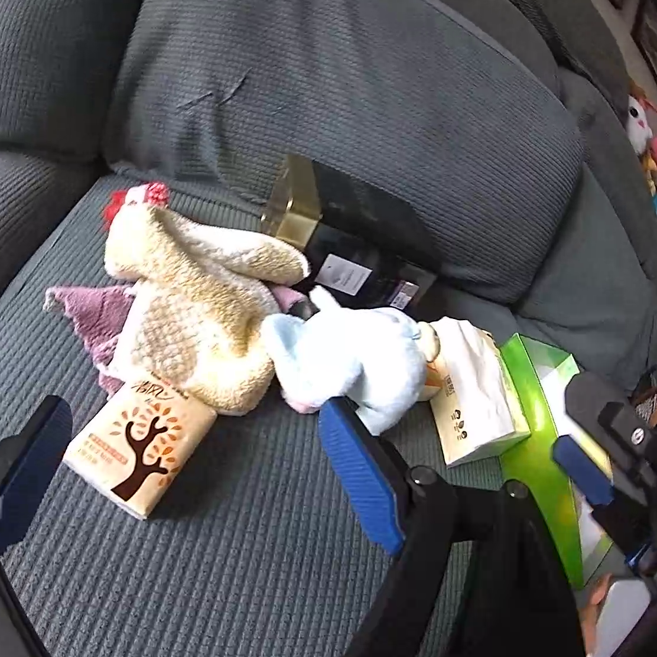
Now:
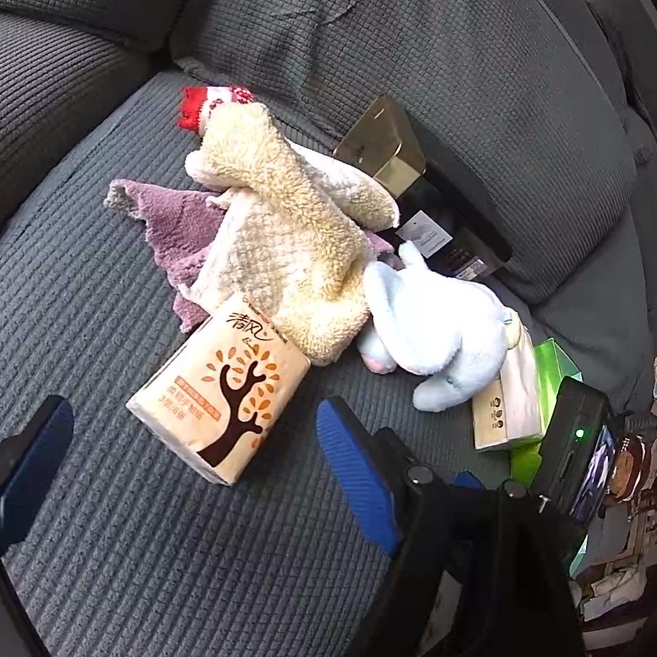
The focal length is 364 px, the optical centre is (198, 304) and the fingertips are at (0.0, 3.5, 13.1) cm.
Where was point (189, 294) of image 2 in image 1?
[107, 371]
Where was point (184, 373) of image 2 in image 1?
[95, 430]
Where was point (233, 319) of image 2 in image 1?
[136, 385]
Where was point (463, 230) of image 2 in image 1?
[396, 258]
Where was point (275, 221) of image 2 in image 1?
[178, 300]
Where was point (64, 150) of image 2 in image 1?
[18, 265]
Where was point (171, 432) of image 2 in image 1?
[89, 476]
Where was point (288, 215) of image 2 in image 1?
[181, 292]
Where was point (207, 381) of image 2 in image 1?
[114, 435]
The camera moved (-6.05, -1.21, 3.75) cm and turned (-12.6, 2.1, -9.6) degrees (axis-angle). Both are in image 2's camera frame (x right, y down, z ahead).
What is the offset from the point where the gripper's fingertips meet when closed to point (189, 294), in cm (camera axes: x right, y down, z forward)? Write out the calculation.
In image 1: (107, 371)
Lens distortion: small
Corrected for the turn = (107, 371) rotated by (12.6, -2.1, 9.6) degrees = (91, 274)
Disparity in x = 91 − 189 = -98 px
Pixels from centre = 91 − 198 = -107 px
Depth = (focal length × move right − pixels from centre × move ahead) ÷ disparity = (364 × (-6.05) − (-107) × 3.75) ÷ (-98) = (-2202.2 − (-401.25)) ÷ (-98) = -1800.95 ÷ (-98) = 18.4 cm
Right of the camera = (x − centre x) × depth ÷ focal length = (189 − 198) × 18.4 ÷ 364 = -0.5 cm
Down from the camera = (y − centre y) × depth ÷ focal length = (294 − 304) × 18.4 ÷ 364 = -0.5 cm
Offset = (right, down, depth) − fingertips = (-0.5, -0.5, 18.4) − (0.0, 3.5, 13.1) = (-0.5, -4.0, 5.3) cm
Between the fingers? no
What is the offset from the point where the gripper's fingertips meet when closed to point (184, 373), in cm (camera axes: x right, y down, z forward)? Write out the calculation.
In image 1: (95, 430)
Lens distortion: too large to triangulate
Depth by eye ≈ 14.5 cm
Right of the camera = (x − centre x) × depth ÷ focal length = (184 − 198) × 14.5 ÷ 364 = -0.6 cm
Down from the camera = (y − centre y) × depth ÷ focal length = (373 − 304) × 14.5 ÷ 364 = 2.7 cm
Offset = (right, down, depth) − fingertips = (-0.6, 2.7, 14.5) − (0.0, 3.5, 13.1) = (-0.6, -0.8, 1.4) cm
Between the fingers? no
